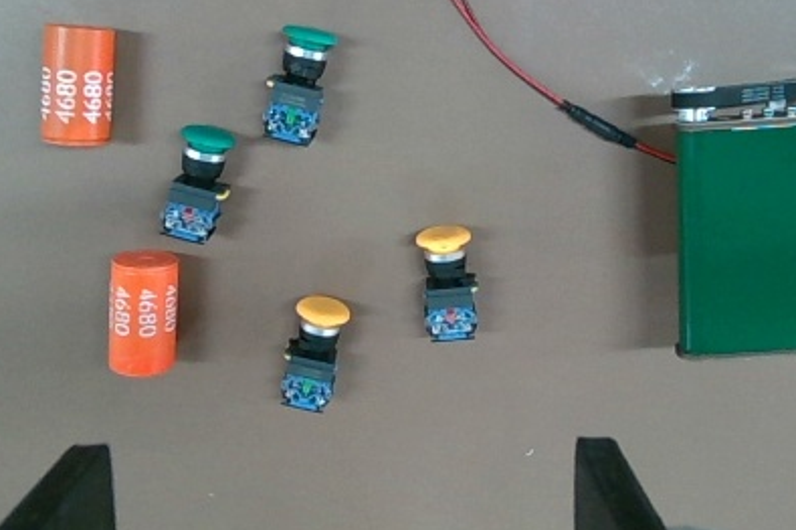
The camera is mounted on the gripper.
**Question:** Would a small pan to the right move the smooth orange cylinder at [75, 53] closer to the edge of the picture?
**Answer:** yes

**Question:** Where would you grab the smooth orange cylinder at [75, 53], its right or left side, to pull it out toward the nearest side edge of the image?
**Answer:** left

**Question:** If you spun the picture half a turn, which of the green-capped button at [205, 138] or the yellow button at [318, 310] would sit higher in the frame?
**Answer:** the yellow button

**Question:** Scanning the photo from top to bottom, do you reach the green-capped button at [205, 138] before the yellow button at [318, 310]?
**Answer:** yes

